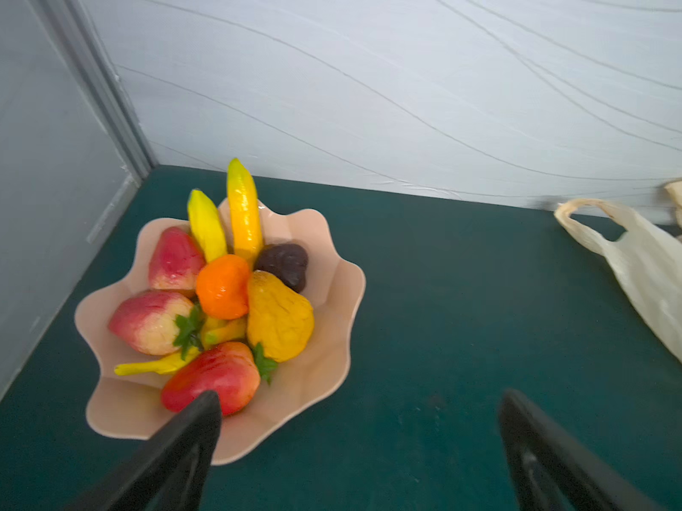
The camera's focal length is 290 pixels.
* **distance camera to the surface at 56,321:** 12.7 inches
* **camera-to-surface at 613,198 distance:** 18.0 inches
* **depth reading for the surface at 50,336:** 12.4 inches
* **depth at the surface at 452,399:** 11.8 inches
